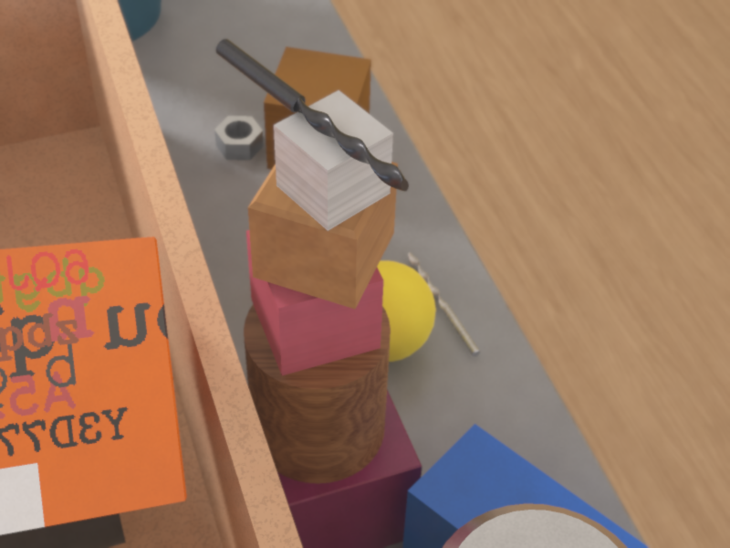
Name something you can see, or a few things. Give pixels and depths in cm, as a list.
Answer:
- cube (326, 163): 29.6 cm

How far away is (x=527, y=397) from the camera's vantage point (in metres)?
0.476

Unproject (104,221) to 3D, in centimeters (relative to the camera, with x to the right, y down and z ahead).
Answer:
(-11.4, -2.3, 52.9)

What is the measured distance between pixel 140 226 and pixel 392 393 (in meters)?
0.117

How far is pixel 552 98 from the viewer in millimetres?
1700

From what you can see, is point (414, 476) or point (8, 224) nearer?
point (414, 476)

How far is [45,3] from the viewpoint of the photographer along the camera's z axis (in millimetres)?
512

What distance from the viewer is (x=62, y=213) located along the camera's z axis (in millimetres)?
532

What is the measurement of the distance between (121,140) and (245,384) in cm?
14.8

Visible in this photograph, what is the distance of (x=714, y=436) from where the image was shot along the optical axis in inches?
52.39

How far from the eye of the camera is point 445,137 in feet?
5.386

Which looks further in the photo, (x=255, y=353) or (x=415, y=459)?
(x=415, y=459)

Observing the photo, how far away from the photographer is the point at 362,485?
0.393m

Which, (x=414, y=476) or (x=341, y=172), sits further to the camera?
(x=414, y=476)

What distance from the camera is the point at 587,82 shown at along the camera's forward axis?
1724 millimetres

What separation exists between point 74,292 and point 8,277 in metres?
0.017

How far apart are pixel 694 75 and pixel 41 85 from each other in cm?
136.3

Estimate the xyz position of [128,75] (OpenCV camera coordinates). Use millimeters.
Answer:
(-81, -68, 414)
